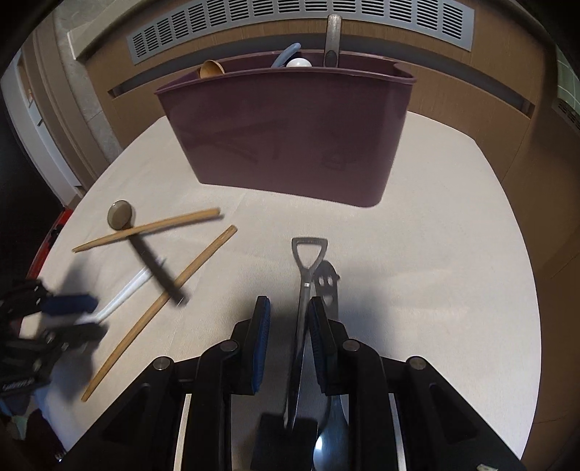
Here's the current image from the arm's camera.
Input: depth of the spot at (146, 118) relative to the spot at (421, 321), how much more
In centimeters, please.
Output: 26.8 centimeters
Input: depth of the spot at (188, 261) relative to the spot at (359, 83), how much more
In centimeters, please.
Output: 6.6 centimeters
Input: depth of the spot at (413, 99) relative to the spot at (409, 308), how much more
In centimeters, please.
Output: 12.1 centimeters
